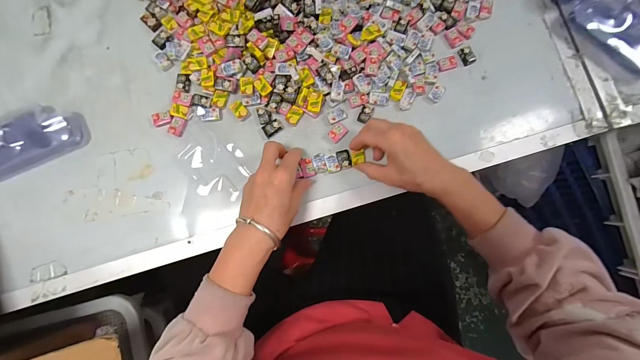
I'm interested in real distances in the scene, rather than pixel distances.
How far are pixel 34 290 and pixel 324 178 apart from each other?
40.3cm

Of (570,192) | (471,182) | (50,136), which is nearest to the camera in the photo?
(471,182)

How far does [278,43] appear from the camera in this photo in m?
0.408

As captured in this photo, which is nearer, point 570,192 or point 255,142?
point 255,142

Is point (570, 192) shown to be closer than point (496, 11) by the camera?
No

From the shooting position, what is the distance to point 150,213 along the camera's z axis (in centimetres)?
39.1

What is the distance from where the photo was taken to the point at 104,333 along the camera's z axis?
33.3 centimetres

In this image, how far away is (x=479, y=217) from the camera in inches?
12.17

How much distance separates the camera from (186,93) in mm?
408

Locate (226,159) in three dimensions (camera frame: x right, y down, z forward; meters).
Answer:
(-0.130, -0.029, 0.399)

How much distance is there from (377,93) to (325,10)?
0.140m

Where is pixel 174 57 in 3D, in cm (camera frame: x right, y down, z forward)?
(-20.6, -17.4, 41.0)

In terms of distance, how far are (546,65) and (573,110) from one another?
7.5cm

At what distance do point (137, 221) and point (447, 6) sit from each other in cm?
53.3

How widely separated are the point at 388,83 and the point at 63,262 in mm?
498

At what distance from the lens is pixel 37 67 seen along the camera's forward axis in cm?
41.1

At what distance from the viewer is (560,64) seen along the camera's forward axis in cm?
42.0

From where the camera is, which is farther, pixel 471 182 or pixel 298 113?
pixel 298 113

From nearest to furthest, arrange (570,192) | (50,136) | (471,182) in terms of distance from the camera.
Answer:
(471,182)
(50,136)
(570,192)

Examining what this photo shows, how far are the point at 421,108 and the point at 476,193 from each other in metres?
0.154

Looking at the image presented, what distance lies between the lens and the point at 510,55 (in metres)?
0.417

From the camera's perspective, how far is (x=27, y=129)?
39.1 cm

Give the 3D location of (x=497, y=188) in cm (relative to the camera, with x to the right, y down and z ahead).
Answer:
(46.4, 2.1, 75.7)
